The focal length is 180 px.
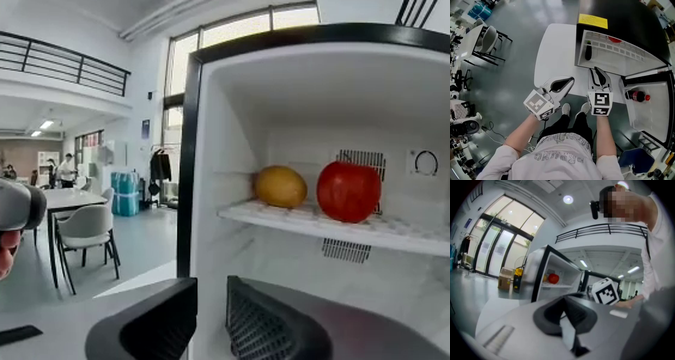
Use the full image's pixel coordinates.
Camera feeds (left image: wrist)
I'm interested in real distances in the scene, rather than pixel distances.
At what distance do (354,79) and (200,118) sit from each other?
15.2 centimetres

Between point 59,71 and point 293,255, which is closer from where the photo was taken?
point 293,255

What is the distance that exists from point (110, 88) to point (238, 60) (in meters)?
5.044

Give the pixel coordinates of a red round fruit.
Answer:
[349,190]

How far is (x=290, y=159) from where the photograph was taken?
317 millimetres

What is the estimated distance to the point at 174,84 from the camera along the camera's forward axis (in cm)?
386.3

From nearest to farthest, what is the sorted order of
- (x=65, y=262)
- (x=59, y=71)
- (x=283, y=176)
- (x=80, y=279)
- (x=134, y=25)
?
(x=283, y=176) → (x=65, y=262) → (x=80, y=279) → (x=59, y=71) → (x=134, y=25)

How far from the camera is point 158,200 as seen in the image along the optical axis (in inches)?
161.53

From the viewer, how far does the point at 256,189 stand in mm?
269

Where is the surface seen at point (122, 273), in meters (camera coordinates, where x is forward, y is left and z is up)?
(1.484, 0.997, -0.917)

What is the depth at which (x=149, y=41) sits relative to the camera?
376.3cm

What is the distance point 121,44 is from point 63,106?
2.192 metres

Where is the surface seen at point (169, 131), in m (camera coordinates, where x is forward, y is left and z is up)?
(3.981, 1.274, 1.143)

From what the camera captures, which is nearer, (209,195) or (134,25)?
(209,195)

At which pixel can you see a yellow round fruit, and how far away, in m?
[280,185], 0.240 m

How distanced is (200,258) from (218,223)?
0.046 metres

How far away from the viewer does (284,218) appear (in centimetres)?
19.8

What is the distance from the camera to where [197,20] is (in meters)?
3.287

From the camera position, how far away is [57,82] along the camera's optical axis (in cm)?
255.4
